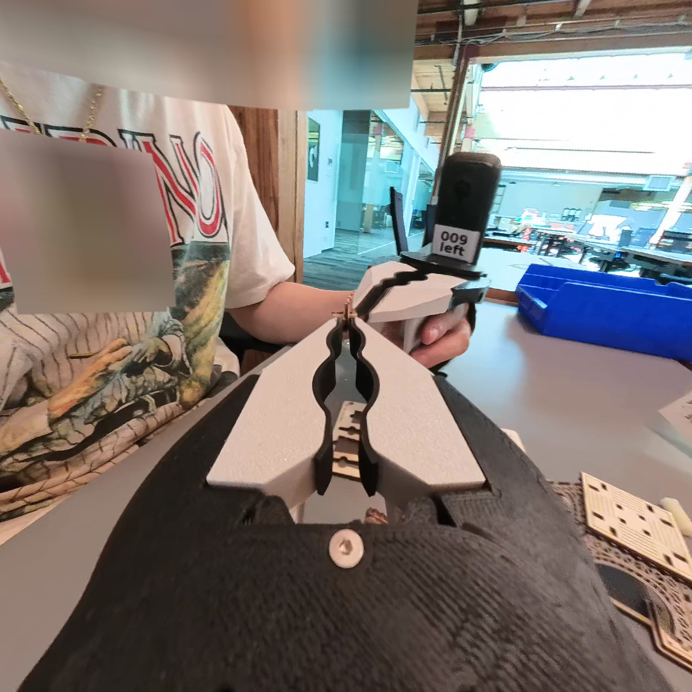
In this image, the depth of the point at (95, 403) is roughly 24.1cm.
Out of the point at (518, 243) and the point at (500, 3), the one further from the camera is the point at (500, 3).
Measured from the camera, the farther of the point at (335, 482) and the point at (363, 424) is the point at (335, 482).
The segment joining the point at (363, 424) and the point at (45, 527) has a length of 21.9cm.
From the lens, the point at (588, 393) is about 36.8cm away.
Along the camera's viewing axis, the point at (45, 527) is 16.9cm out.
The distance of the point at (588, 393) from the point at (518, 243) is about 276.4cm.
